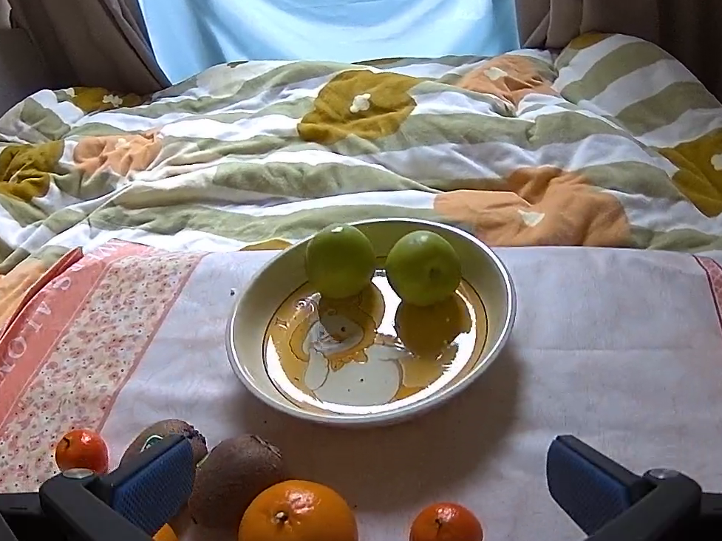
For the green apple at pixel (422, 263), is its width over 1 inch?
Yep.

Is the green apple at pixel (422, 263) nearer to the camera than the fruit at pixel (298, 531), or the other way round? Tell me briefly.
The fruit, by the look of it.

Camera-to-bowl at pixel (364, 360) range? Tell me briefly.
About 15.0 inches.

